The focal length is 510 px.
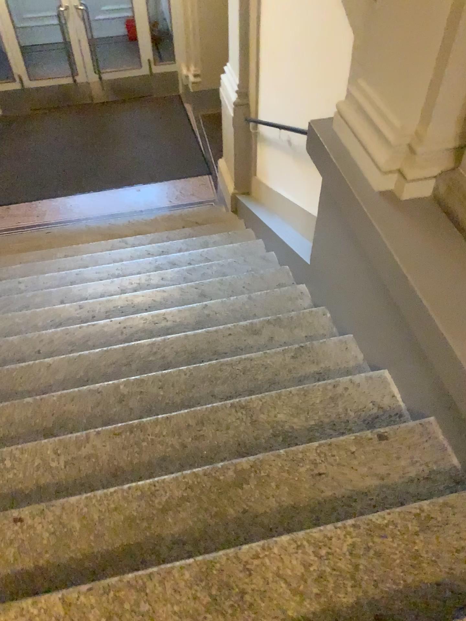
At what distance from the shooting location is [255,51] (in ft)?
12.9

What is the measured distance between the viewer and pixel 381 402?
83.3 inches

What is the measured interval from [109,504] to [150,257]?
2.76 meters

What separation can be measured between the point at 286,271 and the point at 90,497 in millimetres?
2213

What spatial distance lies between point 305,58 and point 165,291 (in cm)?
169

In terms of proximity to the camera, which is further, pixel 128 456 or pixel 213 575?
pixel 128 456

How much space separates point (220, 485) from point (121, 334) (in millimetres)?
1394

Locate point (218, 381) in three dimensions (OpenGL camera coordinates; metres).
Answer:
(-0.06, -0.36, -2.40)

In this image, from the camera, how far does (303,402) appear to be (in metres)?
2.15

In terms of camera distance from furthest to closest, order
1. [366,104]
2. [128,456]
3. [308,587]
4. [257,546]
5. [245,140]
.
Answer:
[245,140]
[366,104]
[128,456]
[257,546]
[308,587]

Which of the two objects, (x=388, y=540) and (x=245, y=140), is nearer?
(x=388, y=540)

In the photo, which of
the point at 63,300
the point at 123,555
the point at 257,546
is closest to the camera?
the point at 257,546

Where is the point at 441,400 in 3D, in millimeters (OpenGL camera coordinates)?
(756, -347, -1852)

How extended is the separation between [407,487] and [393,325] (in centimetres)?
66

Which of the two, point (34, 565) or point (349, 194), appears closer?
point (34, 565)

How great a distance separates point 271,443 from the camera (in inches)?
79.5

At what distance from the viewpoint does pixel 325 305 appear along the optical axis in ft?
9.61

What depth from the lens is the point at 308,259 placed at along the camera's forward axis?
315 centimetres

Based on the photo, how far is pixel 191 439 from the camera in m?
2.03

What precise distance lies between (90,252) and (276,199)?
5.71 feet

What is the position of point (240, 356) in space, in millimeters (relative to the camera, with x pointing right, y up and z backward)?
(42, -264, -2578)

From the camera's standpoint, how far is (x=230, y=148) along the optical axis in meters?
4.82

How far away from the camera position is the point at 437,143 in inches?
75.0
